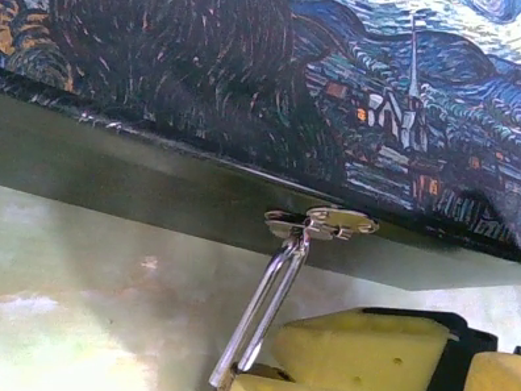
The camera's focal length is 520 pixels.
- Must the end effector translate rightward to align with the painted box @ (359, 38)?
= Yes
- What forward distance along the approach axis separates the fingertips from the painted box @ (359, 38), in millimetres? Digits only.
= 86
